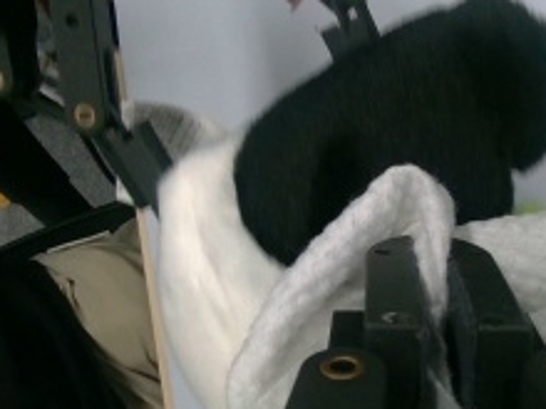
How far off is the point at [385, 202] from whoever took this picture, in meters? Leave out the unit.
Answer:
0.108
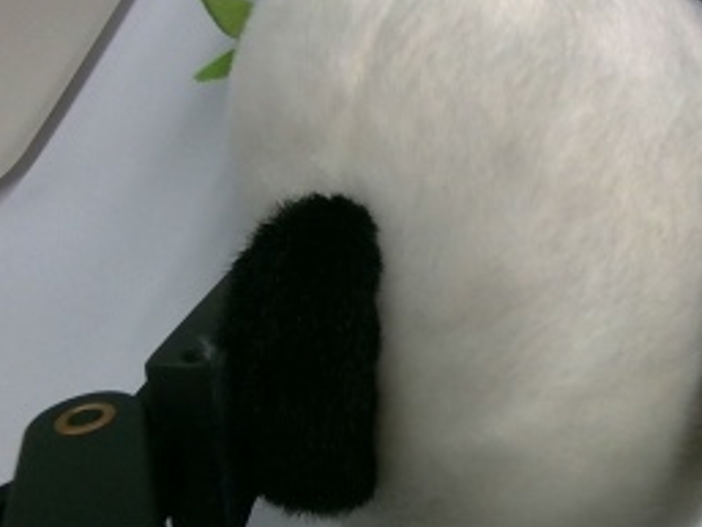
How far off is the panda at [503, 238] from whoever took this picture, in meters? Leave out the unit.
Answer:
0.067
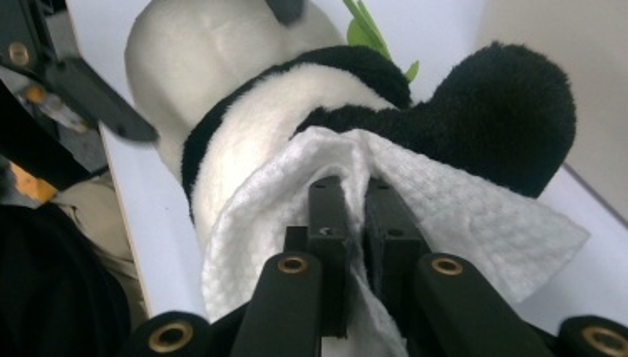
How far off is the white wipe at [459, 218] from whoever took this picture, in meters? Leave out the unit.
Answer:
0.097
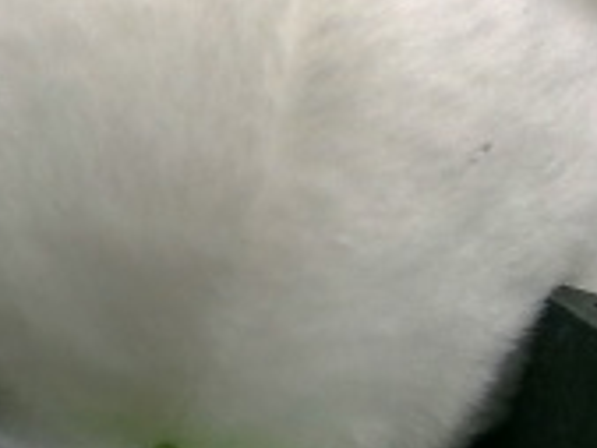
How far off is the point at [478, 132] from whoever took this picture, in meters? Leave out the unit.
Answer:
0.080
